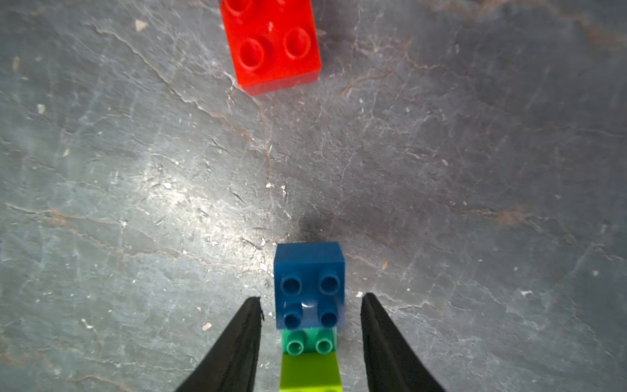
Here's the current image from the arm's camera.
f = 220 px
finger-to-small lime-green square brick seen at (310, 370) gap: 4.4 centimetres
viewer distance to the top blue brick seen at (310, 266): 9.5 centimetres
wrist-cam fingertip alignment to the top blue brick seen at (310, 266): 0.0 centimetres to the right and 1.8 centimetres up
